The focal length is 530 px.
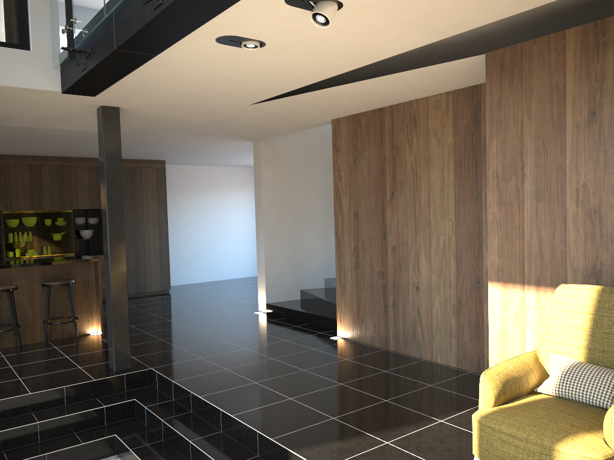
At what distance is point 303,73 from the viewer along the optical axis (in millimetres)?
4301

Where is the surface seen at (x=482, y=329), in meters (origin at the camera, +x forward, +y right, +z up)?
(4.95, 1.63, -0.86)

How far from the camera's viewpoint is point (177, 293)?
1065cm

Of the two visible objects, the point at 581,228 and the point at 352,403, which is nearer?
the point at 581,228

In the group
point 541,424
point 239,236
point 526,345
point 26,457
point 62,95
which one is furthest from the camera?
point 239,236

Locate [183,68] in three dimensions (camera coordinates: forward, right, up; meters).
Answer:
(4.04, -0.94, 1.28)

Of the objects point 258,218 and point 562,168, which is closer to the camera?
point 562,168

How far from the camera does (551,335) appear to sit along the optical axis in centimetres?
326

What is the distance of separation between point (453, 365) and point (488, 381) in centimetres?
245

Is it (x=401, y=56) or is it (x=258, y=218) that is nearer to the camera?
(x=401, y=56)

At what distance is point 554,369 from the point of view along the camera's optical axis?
3.06m

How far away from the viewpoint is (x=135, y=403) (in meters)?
5.13

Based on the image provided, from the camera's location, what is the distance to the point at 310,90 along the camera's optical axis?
632 cm

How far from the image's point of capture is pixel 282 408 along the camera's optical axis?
14.0 feet

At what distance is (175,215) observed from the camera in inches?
467

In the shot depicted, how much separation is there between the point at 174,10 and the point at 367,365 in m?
3.83

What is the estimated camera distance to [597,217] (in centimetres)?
330

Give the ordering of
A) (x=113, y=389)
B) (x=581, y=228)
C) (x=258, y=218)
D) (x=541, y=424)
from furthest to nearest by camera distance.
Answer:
1. (x=258, y=218)
2. (x=113, y=389)
3. (x=581, y=228)
4. (x=541, y=424)

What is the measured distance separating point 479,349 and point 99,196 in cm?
769

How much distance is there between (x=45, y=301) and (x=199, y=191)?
18.9 feet

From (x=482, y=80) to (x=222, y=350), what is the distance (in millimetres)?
3980

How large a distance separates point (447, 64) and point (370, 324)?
3.11m

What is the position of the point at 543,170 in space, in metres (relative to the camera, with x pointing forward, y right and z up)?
(3.56, 1.58, 0.45)
